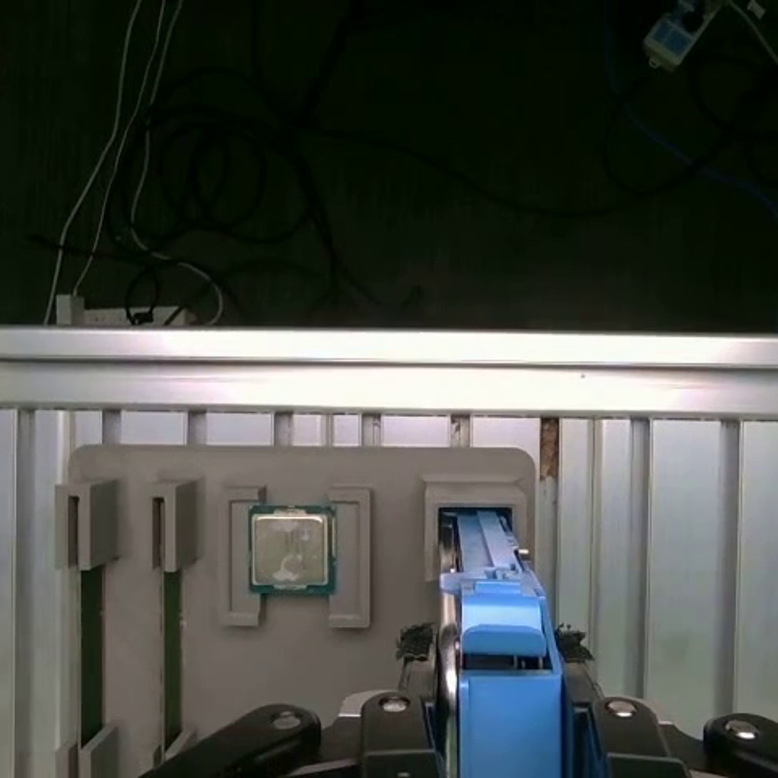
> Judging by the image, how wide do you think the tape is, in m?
This photo doesn't show any tape.
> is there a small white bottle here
no
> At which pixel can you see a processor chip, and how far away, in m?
292,547, 0.269 meters
